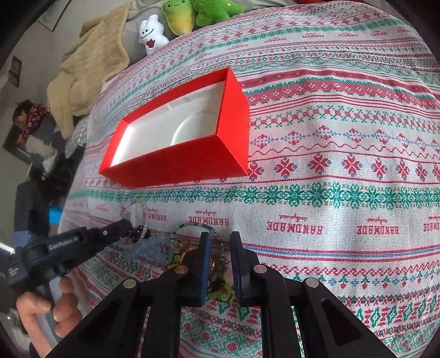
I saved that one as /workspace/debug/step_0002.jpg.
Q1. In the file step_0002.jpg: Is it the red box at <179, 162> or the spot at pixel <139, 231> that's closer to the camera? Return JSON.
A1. {"result": "red box at <179, 162>"}

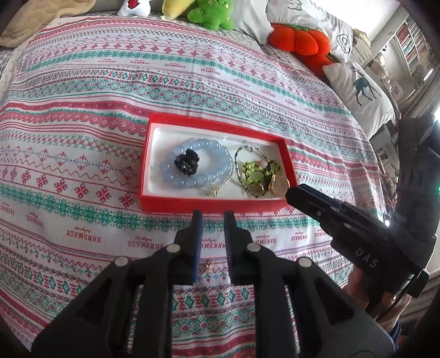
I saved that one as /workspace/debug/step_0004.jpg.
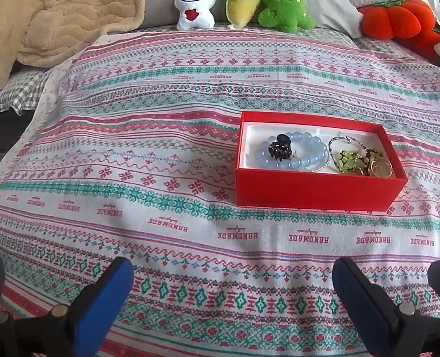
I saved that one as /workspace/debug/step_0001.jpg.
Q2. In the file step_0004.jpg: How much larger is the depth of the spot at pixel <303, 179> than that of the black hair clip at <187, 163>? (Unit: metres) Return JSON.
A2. {"result_m": 0.106}

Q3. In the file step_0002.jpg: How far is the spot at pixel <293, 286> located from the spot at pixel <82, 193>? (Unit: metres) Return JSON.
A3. {"result_m": 0.398}

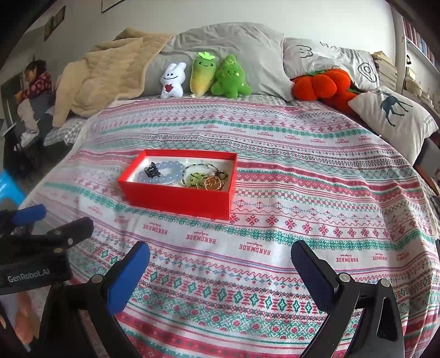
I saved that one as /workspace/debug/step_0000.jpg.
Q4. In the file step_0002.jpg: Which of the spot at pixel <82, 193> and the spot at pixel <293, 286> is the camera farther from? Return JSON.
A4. {"result": "spot at pixel <82, 193>"}

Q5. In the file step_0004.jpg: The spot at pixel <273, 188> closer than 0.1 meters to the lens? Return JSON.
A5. {"result": false}

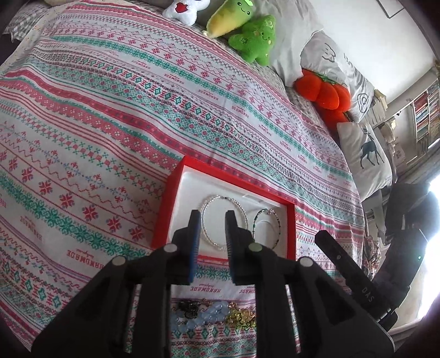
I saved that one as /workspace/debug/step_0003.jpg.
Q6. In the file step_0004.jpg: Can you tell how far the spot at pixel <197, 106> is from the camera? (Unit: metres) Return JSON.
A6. {"result_m": 0.240}

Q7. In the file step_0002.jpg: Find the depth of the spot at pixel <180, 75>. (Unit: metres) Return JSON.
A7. {"result_m": 0.244}

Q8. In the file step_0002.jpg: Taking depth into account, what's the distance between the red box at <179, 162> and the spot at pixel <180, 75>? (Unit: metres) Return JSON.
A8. {"result_m": 0.218}

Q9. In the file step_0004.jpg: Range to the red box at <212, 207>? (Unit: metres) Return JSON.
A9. {"result_m": 0.167}

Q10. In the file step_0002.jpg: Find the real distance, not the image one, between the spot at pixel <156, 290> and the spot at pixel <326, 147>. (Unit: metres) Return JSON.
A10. {"result_m": 0.146}

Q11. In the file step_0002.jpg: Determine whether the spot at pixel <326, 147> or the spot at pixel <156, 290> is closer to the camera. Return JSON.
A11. {"result": "spot at pixel <156, 290>"}

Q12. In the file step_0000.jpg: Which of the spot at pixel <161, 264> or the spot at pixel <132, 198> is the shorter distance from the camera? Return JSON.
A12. {"result": "spot at pixel <161, 264>"}

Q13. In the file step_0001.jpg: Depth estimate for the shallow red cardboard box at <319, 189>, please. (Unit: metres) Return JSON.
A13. {"result_m": 0.213}

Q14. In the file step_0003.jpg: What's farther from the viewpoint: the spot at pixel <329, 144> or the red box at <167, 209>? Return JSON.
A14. {"result": "spot at pixel <329, 144>"}

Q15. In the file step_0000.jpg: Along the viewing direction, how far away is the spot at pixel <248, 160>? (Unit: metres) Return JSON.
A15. {"result_m": 0.326}

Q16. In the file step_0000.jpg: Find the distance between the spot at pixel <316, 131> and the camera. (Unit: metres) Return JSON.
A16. {"result_m": 0.386}

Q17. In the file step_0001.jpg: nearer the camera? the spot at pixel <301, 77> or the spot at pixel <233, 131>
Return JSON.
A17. {"result": "spot at pixel <233, 131>"}

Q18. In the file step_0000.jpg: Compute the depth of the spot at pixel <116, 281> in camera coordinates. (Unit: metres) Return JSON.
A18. {"result_m": 0.062}

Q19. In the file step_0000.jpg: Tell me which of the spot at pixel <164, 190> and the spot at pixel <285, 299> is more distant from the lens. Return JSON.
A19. {"result": "spot at pixel <164, 190>"}

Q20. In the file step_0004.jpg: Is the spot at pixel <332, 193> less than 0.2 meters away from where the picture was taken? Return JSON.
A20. {"result": false}

